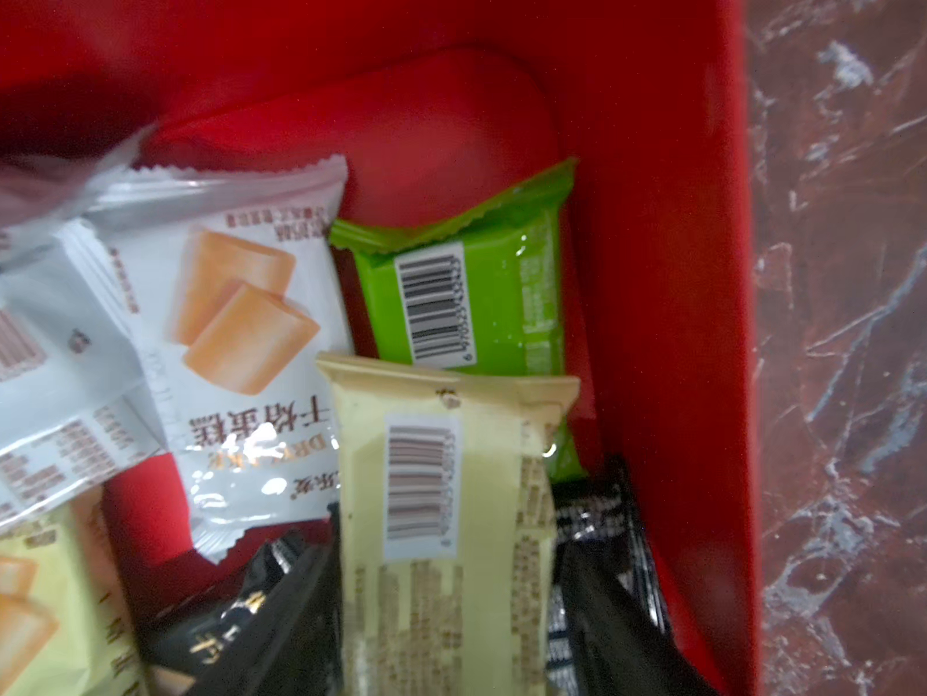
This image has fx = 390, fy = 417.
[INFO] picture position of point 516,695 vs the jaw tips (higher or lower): Lower.
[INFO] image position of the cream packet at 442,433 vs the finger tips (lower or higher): Higher.
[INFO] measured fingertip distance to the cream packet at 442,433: 3.8 centimetres.
